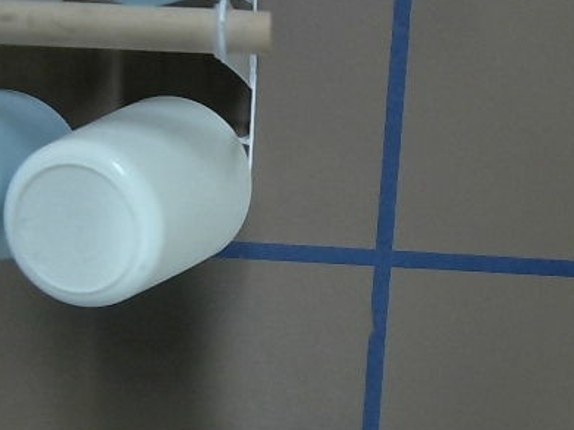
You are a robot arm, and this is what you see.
> Give your best guess for how wide the cup at 119,206 is. No need to be exact.
I'd say 2 inches.
> What's the overall length of the cup at 119,206? No need to be exact.
4 inches, roughly.
> Compute the depth of the cup at 119,206 in camera coordinates. No need to be exact.
Depth: 9 inches.
